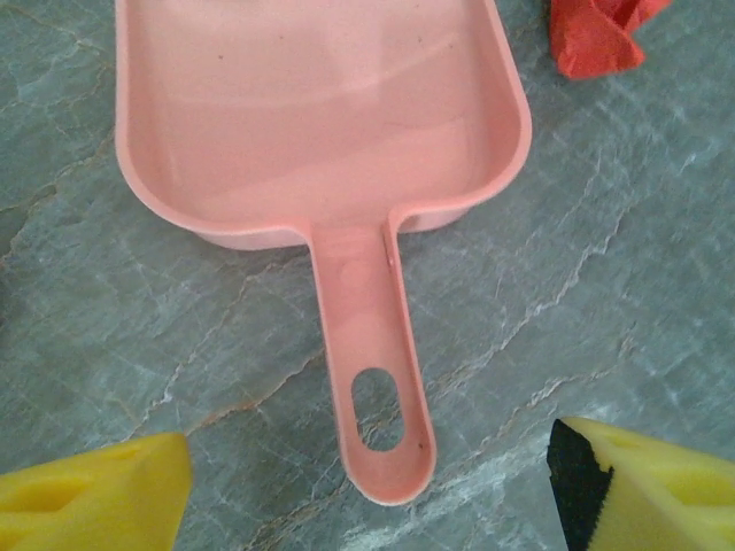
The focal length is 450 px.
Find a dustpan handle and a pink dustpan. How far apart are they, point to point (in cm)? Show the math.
Dustpan handle: pixel (365, 324), depth ≈ 14.7 cm
Pink dustpan: pixel (327, 125), depth ≈ 17.8 cm
Offset across the image ≈ 7.6 cm
Depth offset = 17.8 - 14.7 = 3.1 cm
Distance = √(offset across the image² + depth offset²) = √(7.6² + 3.1²) = 8.2 cm
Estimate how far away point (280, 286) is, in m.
0.17
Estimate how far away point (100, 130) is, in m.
0.17
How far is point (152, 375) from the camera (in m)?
0.15
